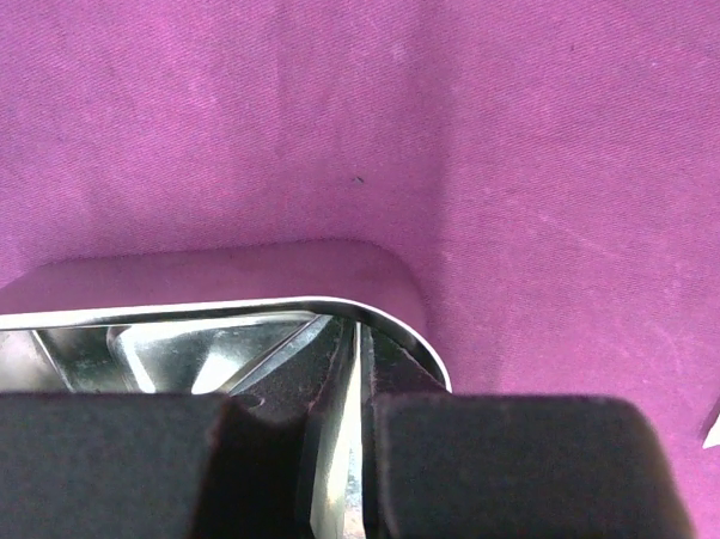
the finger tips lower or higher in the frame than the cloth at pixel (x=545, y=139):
Lower.
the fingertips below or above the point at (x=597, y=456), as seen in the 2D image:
Above.
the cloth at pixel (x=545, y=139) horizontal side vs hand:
Right.
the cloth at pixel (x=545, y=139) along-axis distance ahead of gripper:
0.021m.
